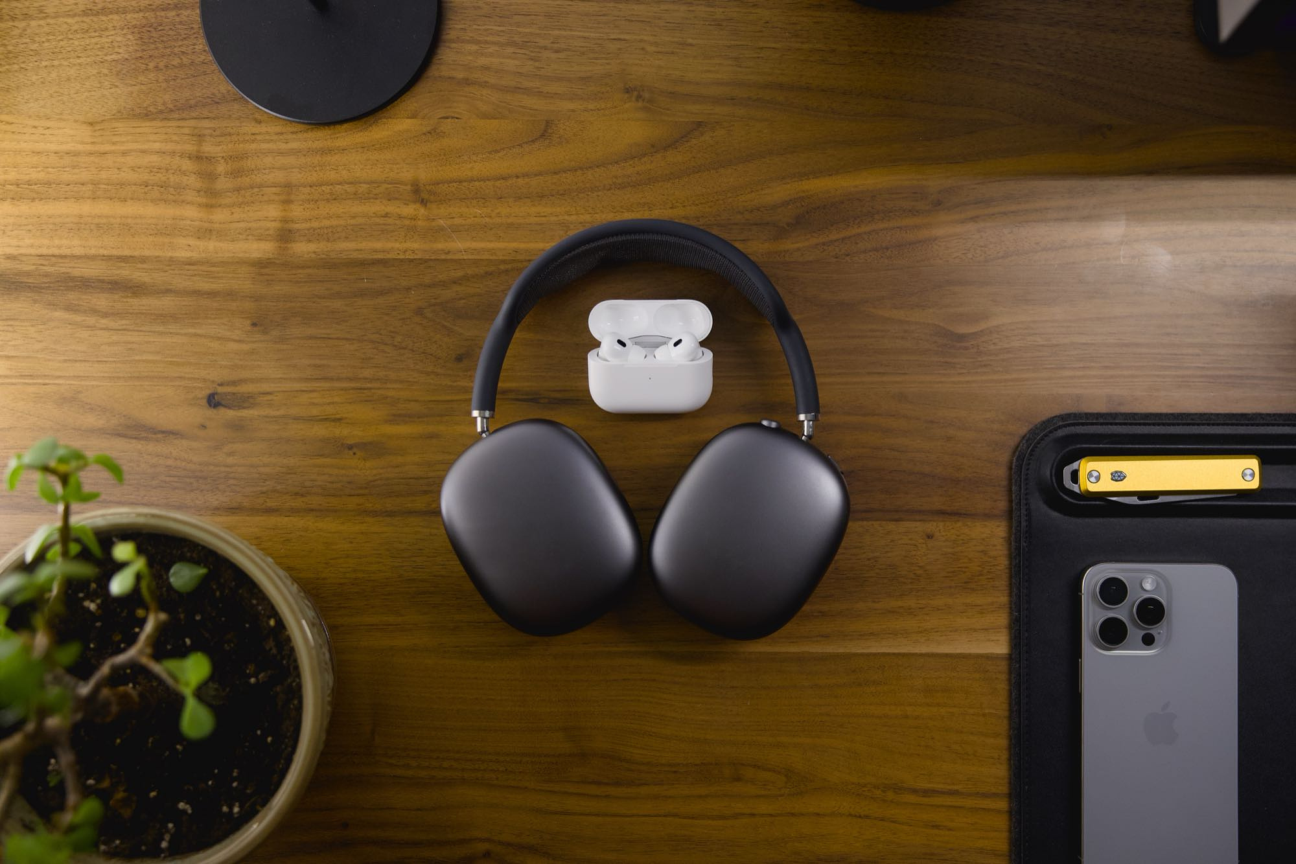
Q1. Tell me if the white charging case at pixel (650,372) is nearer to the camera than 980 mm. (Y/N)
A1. Y

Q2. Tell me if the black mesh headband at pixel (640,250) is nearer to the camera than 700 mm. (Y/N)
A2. Y

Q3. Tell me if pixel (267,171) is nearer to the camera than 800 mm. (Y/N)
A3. Y

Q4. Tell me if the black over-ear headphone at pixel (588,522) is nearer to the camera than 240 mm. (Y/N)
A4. N

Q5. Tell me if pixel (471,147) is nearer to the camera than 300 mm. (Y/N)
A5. N

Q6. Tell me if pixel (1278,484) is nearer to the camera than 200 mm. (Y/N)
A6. N

